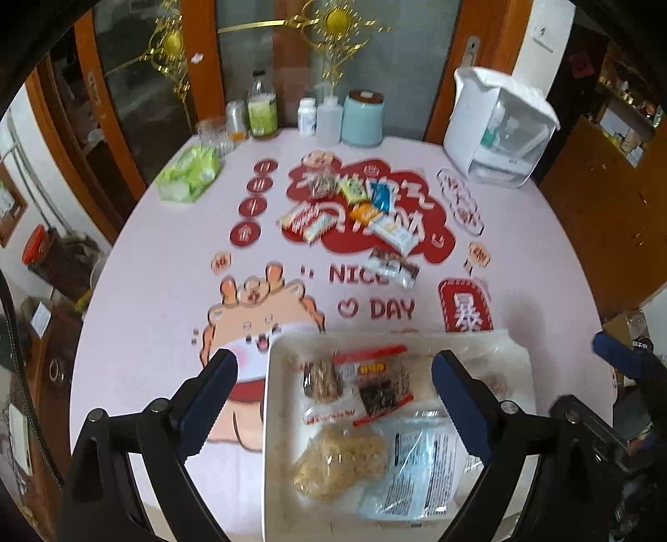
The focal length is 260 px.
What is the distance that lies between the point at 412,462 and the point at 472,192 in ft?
1.910

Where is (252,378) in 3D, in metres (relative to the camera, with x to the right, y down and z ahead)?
(-0.101, 0.123, 0.302)

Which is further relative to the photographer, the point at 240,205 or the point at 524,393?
the point at 240,205

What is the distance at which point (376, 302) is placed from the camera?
1.209ft

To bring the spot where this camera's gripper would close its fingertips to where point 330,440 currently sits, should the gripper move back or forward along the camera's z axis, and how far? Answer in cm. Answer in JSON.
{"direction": "forward", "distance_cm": 8.9}

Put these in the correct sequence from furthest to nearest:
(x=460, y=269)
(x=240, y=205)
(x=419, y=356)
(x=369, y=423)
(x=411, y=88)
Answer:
(x=411, y=88) > (x=240, y=205) > (x=460, y=269) > (x=419, y=356) > (x=369, y=423)

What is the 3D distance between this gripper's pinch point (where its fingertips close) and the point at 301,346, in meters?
0.151

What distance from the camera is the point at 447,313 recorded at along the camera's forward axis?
1.203 ft

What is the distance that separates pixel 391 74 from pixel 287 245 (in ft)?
1.791

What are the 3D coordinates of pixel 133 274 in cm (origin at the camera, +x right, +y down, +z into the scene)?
(-35.7, -1.5, 36.1)

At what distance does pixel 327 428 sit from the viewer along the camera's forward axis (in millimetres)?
260

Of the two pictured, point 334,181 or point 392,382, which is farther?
point 334,181

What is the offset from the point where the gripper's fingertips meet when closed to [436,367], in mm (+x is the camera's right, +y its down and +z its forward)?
(48, 4, -25)

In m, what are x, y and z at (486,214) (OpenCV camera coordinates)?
(0.355, -0.157, 0.497)

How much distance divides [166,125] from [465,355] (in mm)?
1003

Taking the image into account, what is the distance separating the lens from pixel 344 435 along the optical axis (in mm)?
230

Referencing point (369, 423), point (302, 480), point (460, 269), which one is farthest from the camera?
point (460, 269)

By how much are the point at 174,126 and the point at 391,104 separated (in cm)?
69.0

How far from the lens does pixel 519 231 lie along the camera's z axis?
484 millimetres

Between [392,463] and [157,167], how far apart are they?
1.102 m

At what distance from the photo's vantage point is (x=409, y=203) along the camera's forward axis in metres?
0.484

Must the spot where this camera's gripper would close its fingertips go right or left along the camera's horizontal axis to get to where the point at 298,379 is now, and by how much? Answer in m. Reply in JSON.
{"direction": "left", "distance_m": 0.041}

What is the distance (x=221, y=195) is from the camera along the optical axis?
464mm

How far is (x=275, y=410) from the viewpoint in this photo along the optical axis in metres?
0.242

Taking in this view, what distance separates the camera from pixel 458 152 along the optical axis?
0.534 metres

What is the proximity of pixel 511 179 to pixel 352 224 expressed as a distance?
50.8 cm

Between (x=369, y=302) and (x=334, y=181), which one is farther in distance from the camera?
(x=334, y=181)
